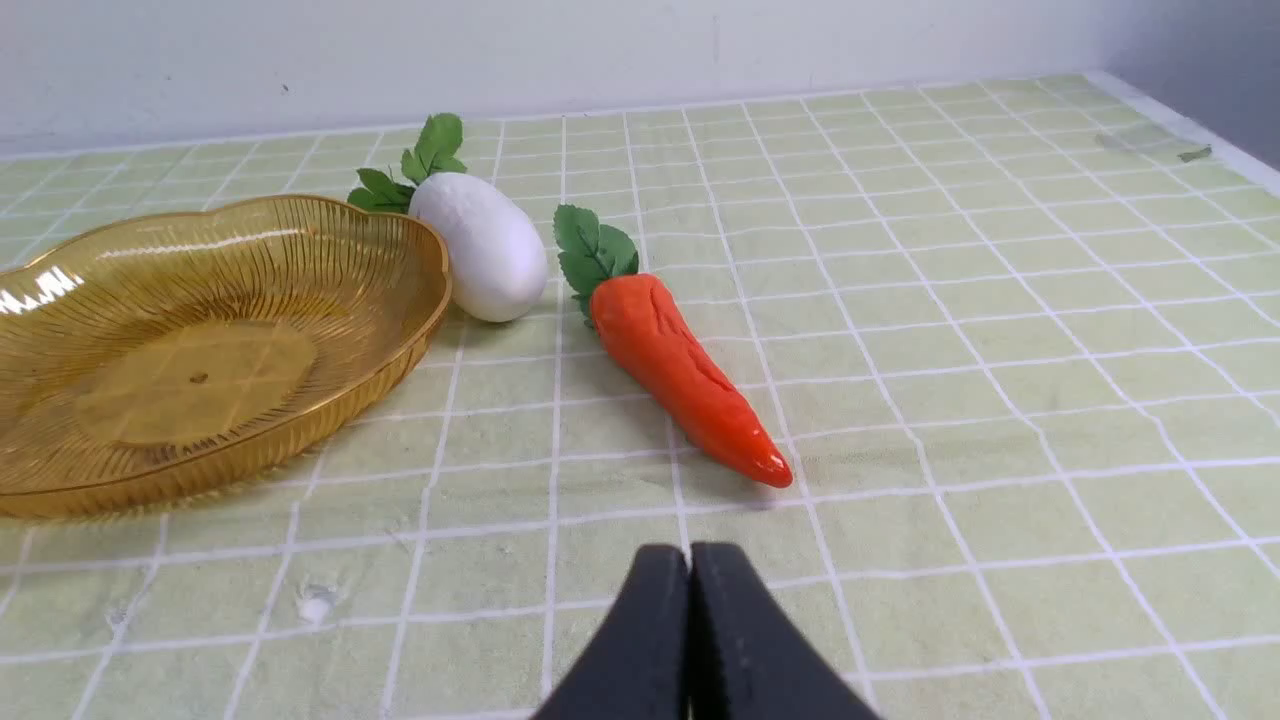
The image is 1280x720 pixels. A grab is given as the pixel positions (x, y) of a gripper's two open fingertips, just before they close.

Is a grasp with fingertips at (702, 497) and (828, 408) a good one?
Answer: No

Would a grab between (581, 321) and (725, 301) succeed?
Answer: No

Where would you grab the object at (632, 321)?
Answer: [[603, 420], [733, 343]]

